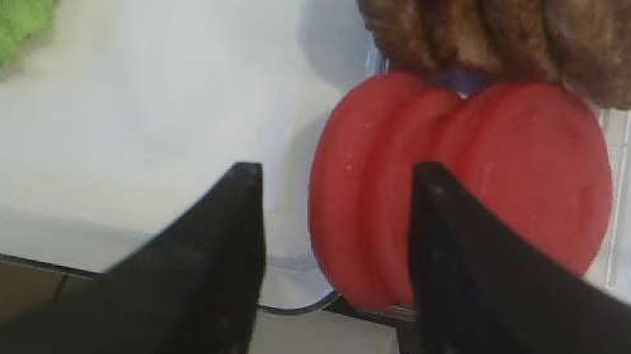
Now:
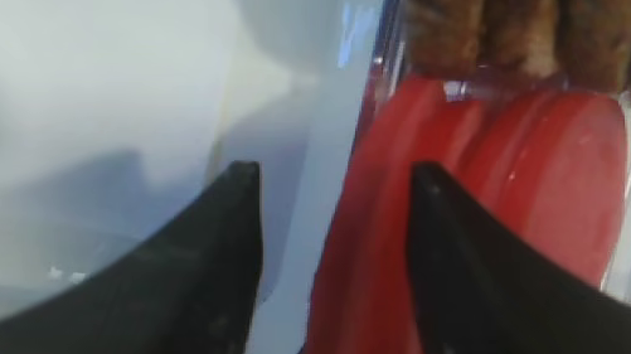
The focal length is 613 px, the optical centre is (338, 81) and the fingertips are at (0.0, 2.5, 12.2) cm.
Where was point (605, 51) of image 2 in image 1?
[518, 44]
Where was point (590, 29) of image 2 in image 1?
[502, 30]
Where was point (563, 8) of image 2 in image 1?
[482, 19]
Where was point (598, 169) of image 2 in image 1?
[559, 141]
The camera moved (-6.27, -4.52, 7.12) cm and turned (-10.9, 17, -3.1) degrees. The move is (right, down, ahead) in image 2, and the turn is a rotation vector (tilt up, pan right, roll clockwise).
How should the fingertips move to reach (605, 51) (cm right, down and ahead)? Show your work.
Same point in image 1: (518, 44)
Lens distortion: small
With the camera's turn undone = (518, 44) rotated by (10.9, -17, 3.1) degrees = (338, -68)
Shift in x = 338 − 605 = -267 px
Pixels from centre = 338 − 338 = 0 px
Depth = (focal length × move right − pixels from centre × move ahead) / shift = (613 × (-6.27) − 0 × 7.12) / (-267) = (-3843.51 − 0) / (-267) = -3843.51 / (-267) = 14.4 cm
Right of the camera = (x − centre x) × depth / focal length = (605 − 338) × 14.4 / 613 = 6.3 cm
Down from the camera = (y − centre y) × depth / focal length = (51 − 81) × 14.4 / 613 = -0.7 cm
Offset = (right, down, depth) − fingertips = (6.3, -0.7, 14.4) − (0.0, 2.5, 12.2) = (6.3, -3.2, 2.2) cm
If I closed now, would that point be between the fingertips? no
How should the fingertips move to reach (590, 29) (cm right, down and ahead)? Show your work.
Same point in image 1: (502, 30)
Lens distortion: small
With the camera's turn undone = (502, 30) rotated by (10.9, -17, 3.1) degrees = (324, -83)
Shift in x = 324 − 590 = -266 px
Pixels from centre = 324 − 338 = -14 px
Depth = (focal length × move right − pixels from centre × move ahead) / shift = (613 × (-6.27) − (-14) × 7.12) / (-266) = (-3843.51 − (-99.68)) / (-266) = -3743.83 / (-266) = 14.1 cm
Right of the camera = (x − centre x) × depth / focal length = (590 − 338) × 14.1 / 613 = 5.8 cm
Down from the camera = (y − centre y) × depth / focal length = (29 − 81) × 14.1 / 613 = -1.2 cm
Offset = (right, down, depth) − fingertips = (5.8, -1.2, 14.1) − (0.0, 2.5, 12.2) = (5.8, -3.7, 1.9) cm
If I closed now, would that point be between the fingertips? no
